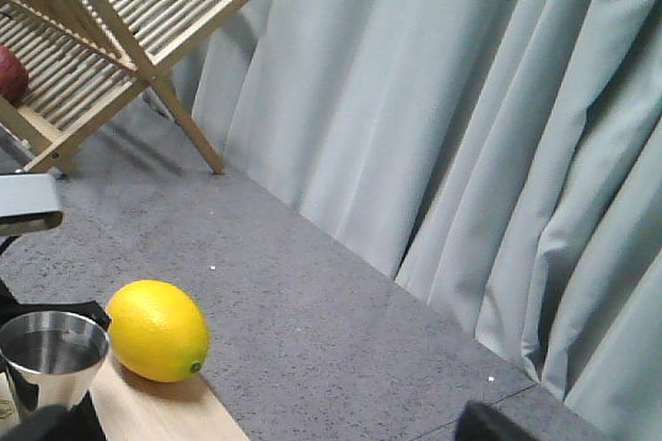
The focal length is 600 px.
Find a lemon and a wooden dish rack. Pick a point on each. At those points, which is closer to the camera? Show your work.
Lemon: pixel (160, 329), depth ≈ 39.8 cm
Wooden dish rack: pixel (86, 63), depth ≈ 80.9 cm
Comparison: 39.8 < 80.9
Closer to the camera: lemon
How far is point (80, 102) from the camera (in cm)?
76.5
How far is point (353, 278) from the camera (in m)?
0.71
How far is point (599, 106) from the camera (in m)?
0.53
